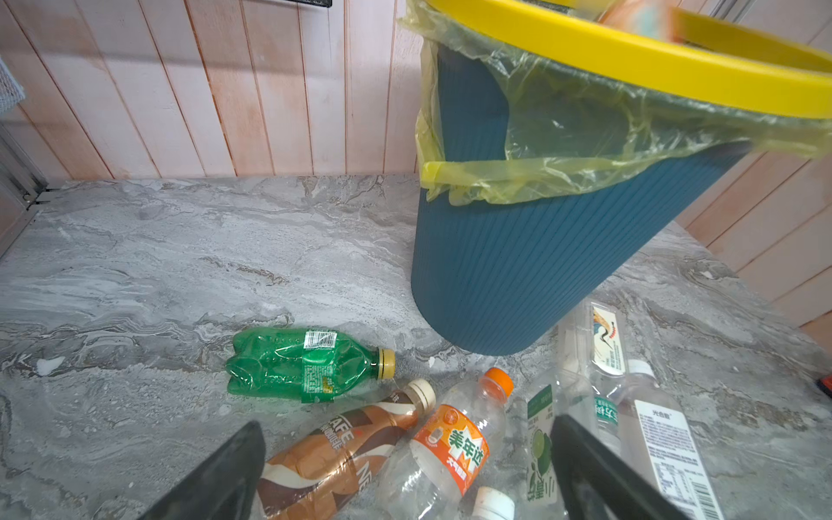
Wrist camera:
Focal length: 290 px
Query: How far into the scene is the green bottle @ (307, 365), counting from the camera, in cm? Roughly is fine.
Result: Somewhere near 29 cm.
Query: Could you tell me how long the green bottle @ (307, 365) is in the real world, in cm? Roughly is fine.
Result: That's around 16 cm.
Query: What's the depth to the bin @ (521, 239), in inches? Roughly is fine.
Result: Maybe 9 in.
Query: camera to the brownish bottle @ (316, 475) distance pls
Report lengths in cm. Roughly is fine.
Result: The depth is 21 cm.
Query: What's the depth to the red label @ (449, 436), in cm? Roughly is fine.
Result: Approximately 24 cm.
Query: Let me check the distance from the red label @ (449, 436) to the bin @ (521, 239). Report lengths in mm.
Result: 160 mm or so.
